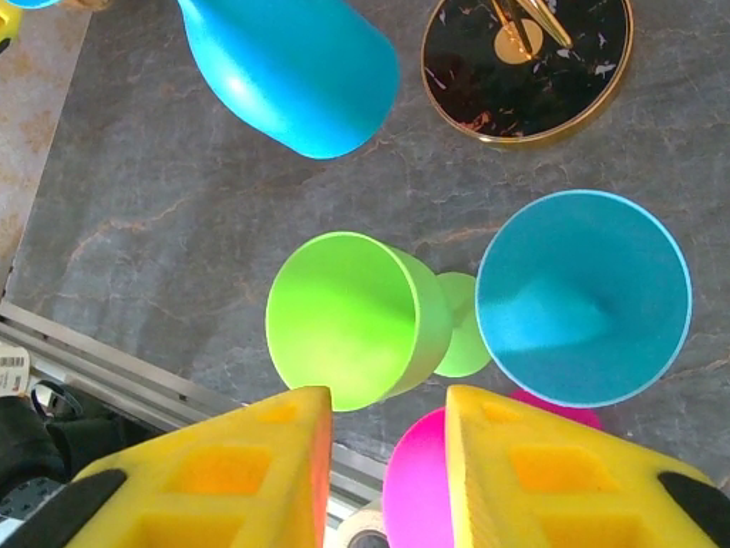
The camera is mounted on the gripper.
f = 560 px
Prompt: Which is positioned closer to the gripper's fingertips, the pink bowl seen at (416, 486) or the green cup seen at (365, 322)?
Response: the pink bowl

Prompt: Toward which side of the frame must the green cup seen at (365, 322) be moved to get to the blue cup seen at (584, 293)? Say left or right.
Response: right

